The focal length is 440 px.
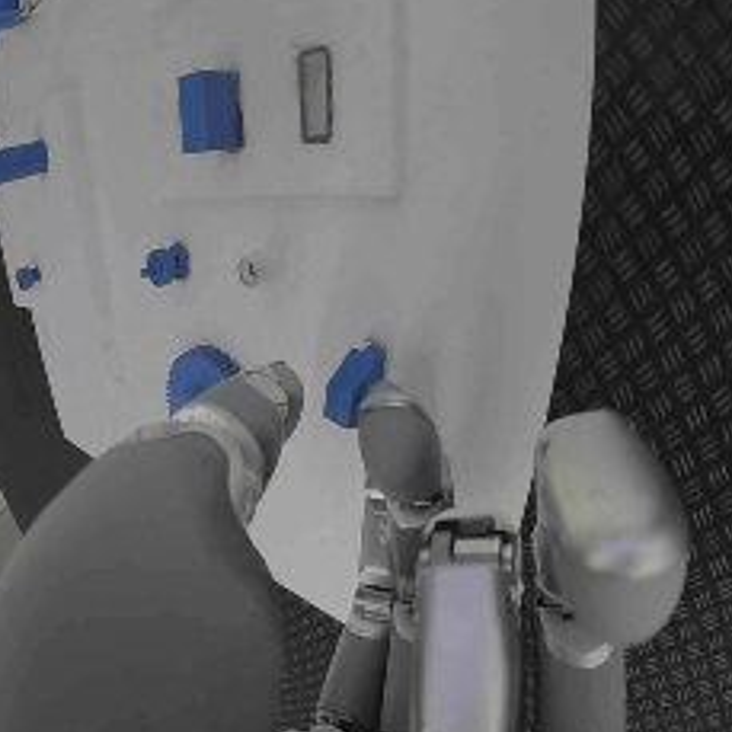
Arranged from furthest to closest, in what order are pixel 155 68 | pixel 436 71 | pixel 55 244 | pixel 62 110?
1. pixel 55 244
2. pixel 62 110
3. pixel 155 68
4. pixel 436 71

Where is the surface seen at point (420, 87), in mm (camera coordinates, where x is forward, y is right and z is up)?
(120, 17, 65)

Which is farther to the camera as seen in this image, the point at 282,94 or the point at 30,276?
the point at 30,276

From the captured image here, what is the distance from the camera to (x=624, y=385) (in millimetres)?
120

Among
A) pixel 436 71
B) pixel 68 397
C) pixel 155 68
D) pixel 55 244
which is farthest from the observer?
pixel 68 397

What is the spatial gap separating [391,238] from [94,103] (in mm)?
171

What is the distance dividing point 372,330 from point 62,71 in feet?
0.705

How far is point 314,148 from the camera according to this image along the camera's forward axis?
0.134 m

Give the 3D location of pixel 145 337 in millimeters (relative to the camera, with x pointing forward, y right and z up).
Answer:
(223, -121, 17)

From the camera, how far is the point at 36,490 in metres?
0.521

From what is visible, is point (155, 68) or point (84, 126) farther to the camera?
point (84, 126)

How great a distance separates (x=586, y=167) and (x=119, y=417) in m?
0.286

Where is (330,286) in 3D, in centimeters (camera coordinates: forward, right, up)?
(15.6, -1.2, 2.3)

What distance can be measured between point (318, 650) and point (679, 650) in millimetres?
195

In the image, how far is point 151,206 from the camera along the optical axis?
0.189 meters

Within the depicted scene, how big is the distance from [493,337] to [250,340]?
0.102 meters

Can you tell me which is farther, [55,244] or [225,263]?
[55,244]

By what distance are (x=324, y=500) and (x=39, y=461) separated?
488 millimetres

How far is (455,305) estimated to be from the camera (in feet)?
0.442

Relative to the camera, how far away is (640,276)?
0.111 meters

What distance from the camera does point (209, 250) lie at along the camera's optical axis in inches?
7.10

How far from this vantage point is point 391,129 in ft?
0.401

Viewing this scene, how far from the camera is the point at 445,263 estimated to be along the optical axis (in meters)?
0.133
